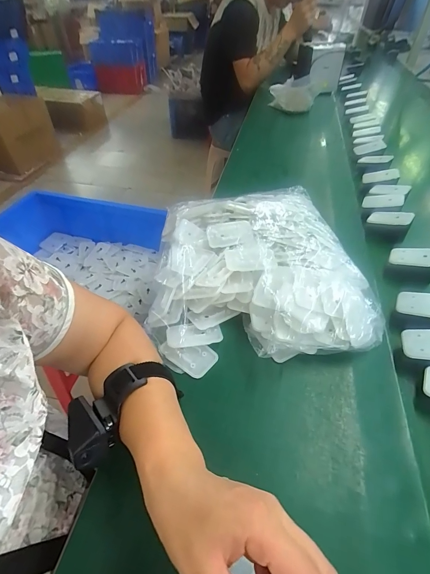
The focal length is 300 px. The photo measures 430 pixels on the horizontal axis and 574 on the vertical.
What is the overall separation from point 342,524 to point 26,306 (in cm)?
31.1

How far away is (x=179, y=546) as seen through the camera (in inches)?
7.01

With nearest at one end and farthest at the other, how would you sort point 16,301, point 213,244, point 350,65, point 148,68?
point 16,301 < point 213,244 < point 350,65 < point 148,68

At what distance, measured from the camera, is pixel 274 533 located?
169 mm

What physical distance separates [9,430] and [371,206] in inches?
23.87

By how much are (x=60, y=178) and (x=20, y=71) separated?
58.7 cm

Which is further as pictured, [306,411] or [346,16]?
[346,16]

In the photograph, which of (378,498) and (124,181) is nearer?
(378,498)

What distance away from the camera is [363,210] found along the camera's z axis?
0.553 meters

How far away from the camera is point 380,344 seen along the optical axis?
0.370 metres

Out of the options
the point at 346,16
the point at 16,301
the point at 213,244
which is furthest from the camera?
the point at 346,16

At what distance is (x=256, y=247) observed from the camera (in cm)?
42.2

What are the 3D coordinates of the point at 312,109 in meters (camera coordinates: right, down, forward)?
(0.296, -0.539, 0.919)

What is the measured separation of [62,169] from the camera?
77.14 inches

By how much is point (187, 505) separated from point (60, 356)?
175mm

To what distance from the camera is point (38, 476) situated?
0.996 feet

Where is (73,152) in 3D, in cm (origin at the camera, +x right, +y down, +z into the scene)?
(-93.3, -88.4, 198.7)

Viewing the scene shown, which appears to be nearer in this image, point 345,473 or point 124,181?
point 345,473

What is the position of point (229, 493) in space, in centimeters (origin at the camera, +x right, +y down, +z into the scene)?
(0.9, 12.9, 18.9)

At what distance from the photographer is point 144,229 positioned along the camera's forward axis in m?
0.825

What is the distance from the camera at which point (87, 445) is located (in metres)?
0.243

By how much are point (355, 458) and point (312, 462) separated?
4.2 cm

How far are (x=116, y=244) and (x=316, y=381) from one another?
68.4 centimetres
